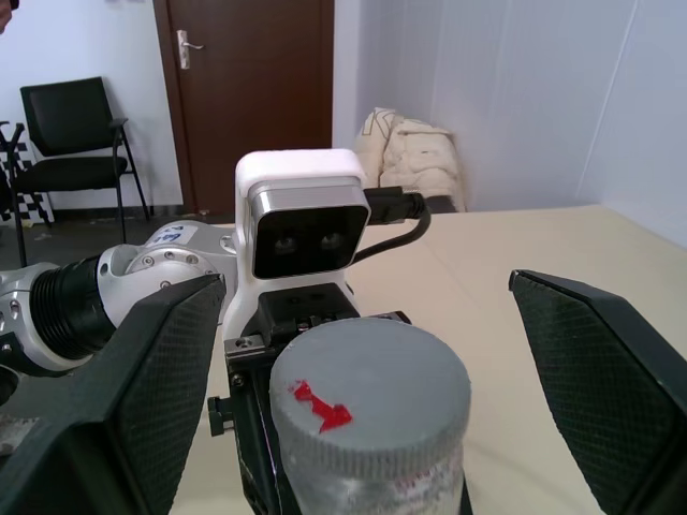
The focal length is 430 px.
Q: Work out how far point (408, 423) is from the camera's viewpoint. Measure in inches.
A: Roughly 3.0 in.
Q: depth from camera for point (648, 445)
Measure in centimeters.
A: Roughly 6.0 cm.
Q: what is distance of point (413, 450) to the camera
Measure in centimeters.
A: Roughly 7.3 cm.
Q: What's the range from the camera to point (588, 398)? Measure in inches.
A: Roughly 2.9 in.
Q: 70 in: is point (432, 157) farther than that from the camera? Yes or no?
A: No.
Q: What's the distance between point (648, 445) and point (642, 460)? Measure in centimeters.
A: Roughly 0.3 cm.
